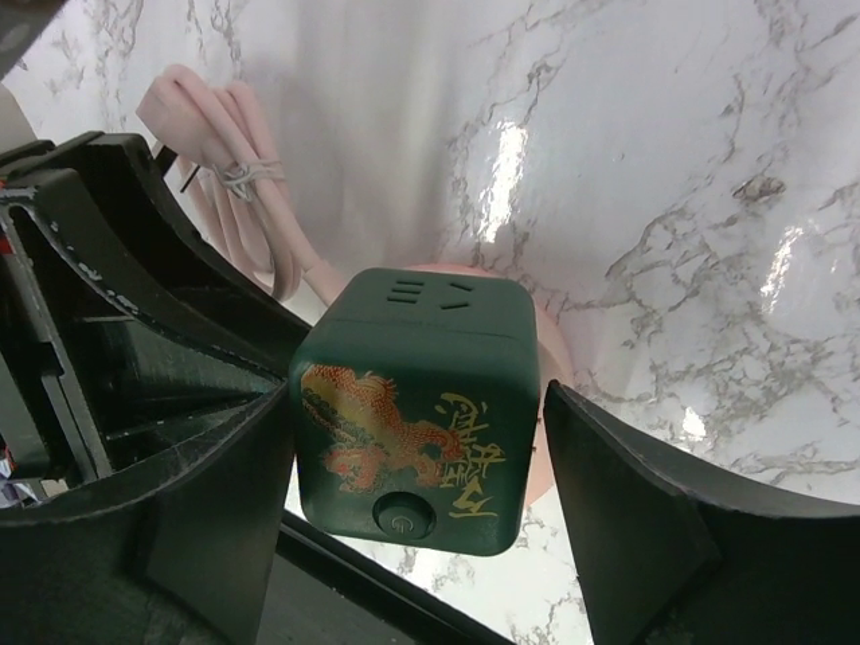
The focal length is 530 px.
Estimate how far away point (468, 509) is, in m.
0.12
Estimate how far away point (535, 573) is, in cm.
24.0
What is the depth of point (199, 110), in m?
0.19
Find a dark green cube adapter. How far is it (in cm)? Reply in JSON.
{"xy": [417, 372], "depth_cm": 11.3}
